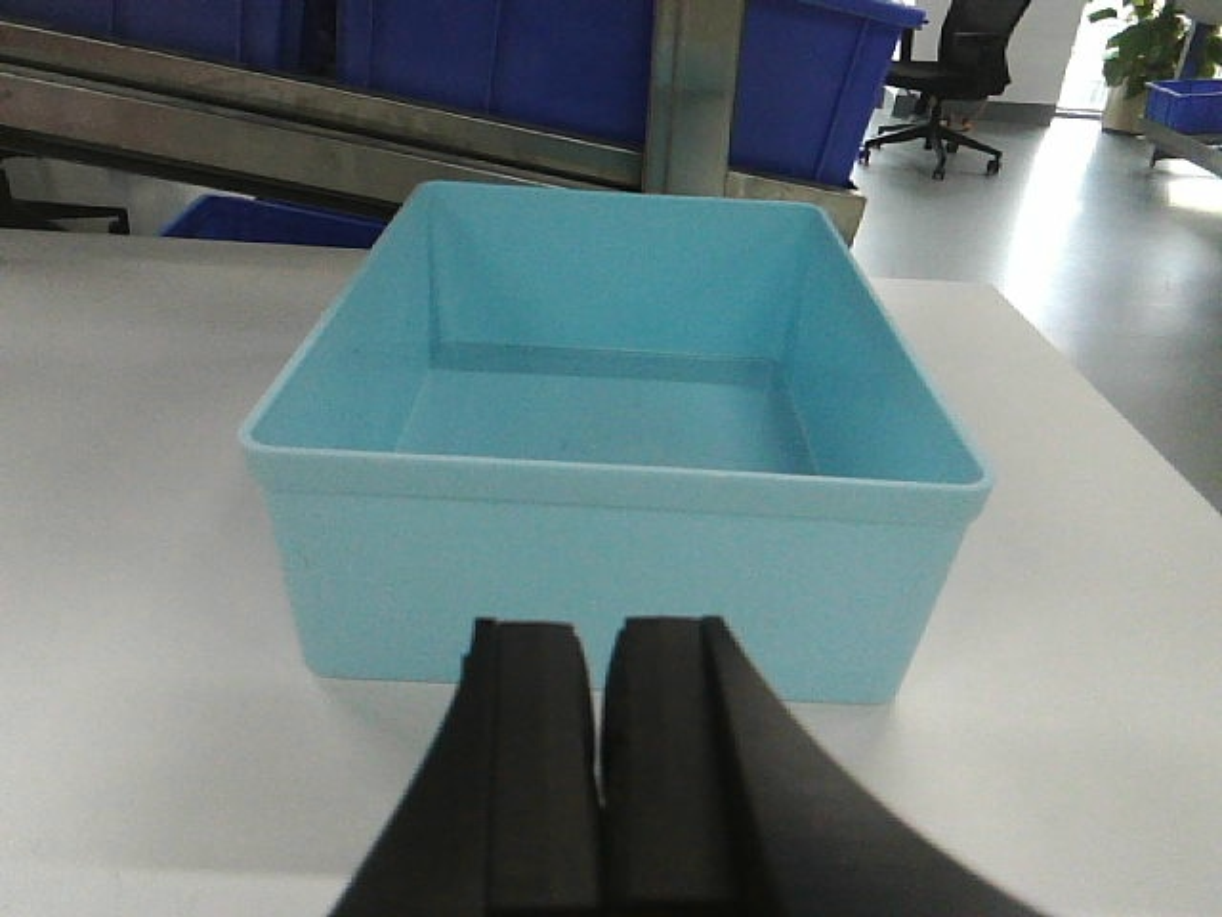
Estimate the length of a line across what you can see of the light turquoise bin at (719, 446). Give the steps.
True size ≈ 23.9 cm
Edges: (245, 422), (981, 460)
Size in the image = sqrt((981 - 245)^2 + (460 - 422)^2) = 737 px
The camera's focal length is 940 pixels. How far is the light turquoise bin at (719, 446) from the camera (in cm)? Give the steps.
Distance from the camera = focal length * true size / size in the image = 940 * 23.9 / 737 = 30.5 cm
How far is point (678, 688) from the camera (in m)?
0.100
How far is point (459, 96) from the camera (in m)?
0.740
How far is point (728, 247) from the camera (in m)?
0.583
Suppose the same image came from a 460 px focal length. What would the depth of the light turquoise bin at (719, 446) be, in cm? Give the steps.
Distance from the camera = focal length * true size / size in the image = 460 * 23.9 / 737 = 14.9 cm
